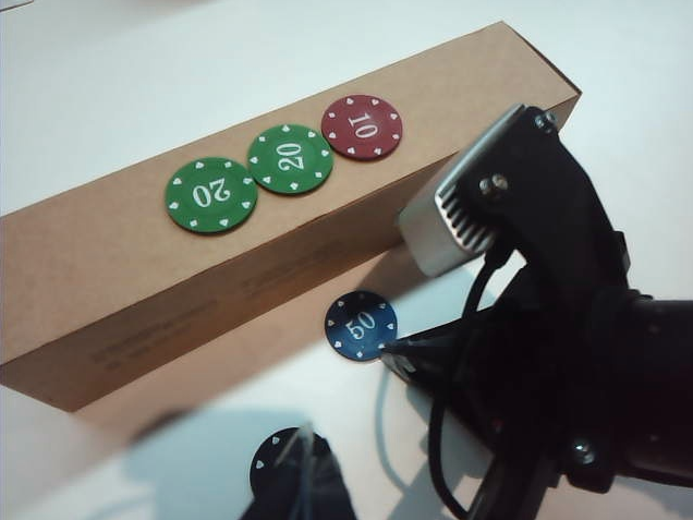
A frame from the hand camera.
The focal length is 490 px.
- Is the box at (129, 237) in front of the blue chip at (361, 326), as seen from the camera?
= yes
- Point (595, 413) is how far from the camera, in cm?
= 15
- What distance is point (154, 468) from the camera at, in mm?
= 230
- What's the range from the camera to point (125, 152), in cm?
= 31
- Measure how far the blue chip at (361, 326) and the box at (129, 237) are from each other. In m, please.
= 0.12
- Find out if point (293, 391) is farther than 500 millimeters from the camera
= no
